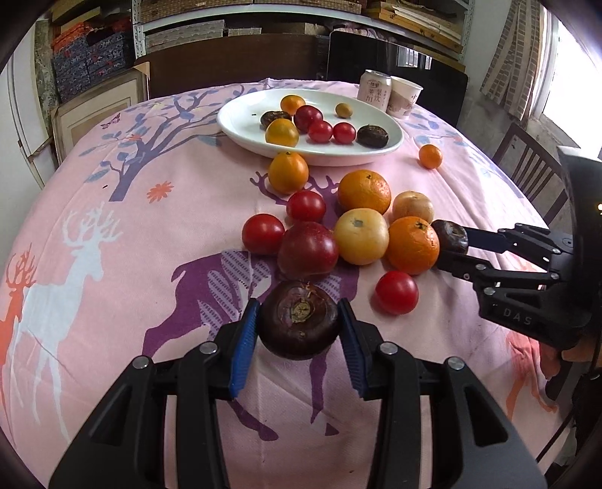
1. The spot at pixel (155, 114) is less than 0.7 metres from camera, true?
Yes.
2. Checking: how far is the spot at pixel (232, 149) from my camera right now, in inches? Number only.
10.2
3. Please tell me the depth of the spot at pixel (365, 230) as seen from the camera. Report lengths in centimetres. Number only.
15.4
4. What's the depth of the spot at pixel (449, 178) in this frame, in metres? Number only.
0.271
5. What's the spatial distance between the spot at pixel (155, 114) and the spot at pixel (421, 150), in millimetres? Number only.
487
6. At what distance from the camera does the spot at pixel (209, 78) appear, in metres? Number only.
0.817
